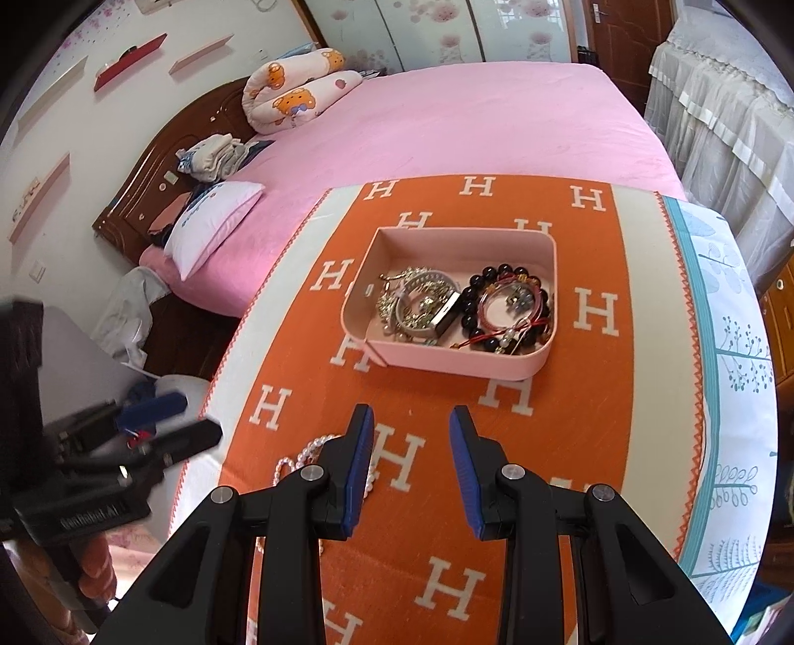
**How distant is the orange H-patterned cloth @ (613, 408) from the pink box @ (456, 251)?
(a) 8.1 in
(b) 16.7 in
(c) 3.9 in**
a

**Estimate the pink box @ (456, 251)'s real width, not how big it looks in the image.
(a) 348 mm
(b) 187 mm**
b

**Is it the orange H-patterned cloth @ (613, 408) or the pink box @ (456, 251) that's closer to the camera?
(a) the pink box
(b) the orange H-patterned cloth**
b

